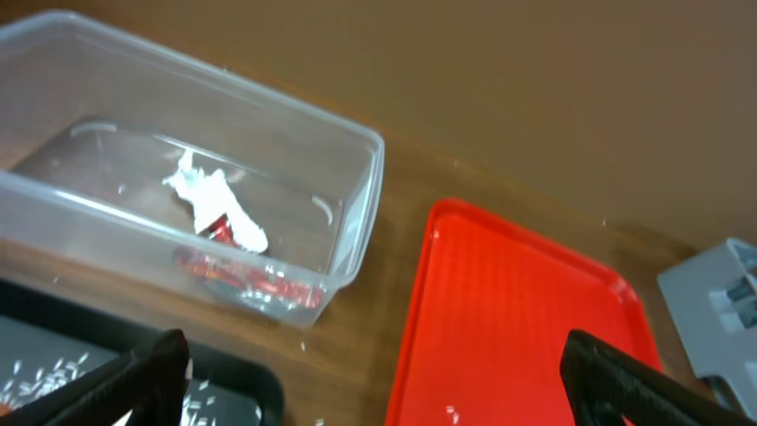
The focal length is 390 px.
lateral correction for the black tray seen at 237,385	left
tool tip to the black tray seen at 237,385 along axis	11.5 cm
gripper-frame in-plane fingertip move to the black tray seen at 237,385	9.9 cm left; 15.2 cm down
